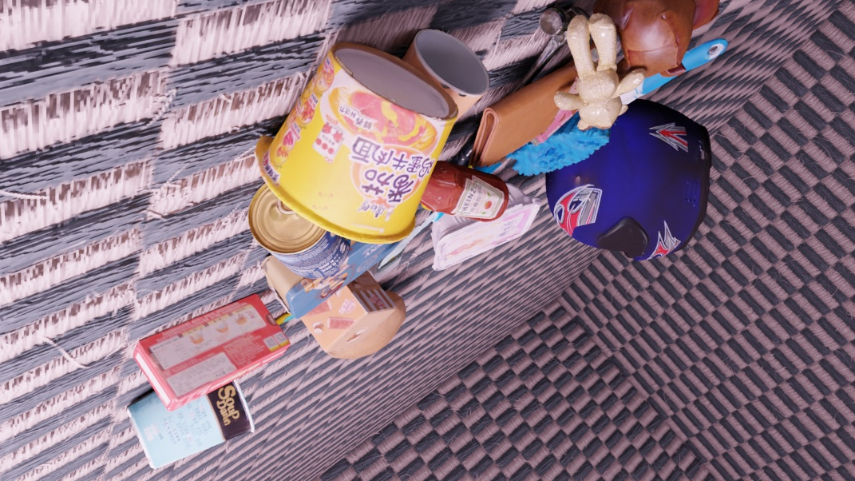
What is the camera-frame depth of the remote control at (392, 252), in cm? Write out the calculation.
Edge pixels: (418, 226), (372, 274)
Real size across the view ≈ 9.5 cm
Size in pixels = √((418 − 372)² + (274 − 226)²) = 66 px
Focal length ≈ 730 px
Distance = focal length × real size ÷ size in pixels = 730 × 9.5 ÷ 66 = 105.1 cm
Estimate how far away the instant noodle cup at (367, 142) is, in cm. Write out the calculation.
Edge pixels: (404, 61), (313, 224)
Real size across the view ≈ 14.5 cm
Size in pixels = √((404 − 313)² + (224 − 61)²) = 187 px
Distance = focal length × real size ÷ size in pixels = 730 × 14.5 ÷ 187 = 56.6 cm
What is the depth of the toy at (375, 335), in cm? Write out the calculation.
Edge pixels: (338, 358), (401, 297)
Real size across the view ≈ 14.5 cm
Size in pixels = √((401 − 338)² + (358 − 297)²) = 88 px
Distance = focal length × real size ÷ size in pixels = 730 × 14.5 ÷ 88 = 120.3 cm
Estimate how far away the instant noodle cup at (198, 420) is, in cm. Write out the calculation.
Edge pixels: (137, 437), (244, 395)
Real size across the view ≈ 13.6 cm
Size in pixels = √((244 − 137)² + (437 − 395)²) = 115 px
Distance = focal length × real size ÷ size in pixels = 730 × 13.6 ÷ 115 = 86.3 cm
